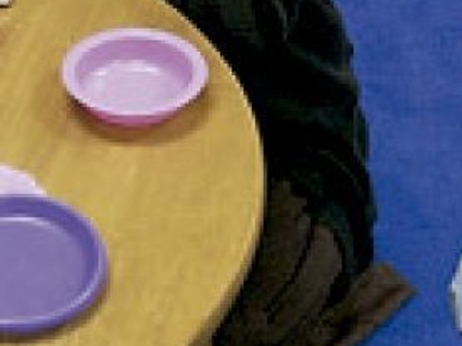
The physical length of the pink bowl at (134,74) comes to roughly 13 centimetres.
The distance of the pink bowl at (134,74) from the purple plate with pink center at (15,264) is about 26 centimetres.
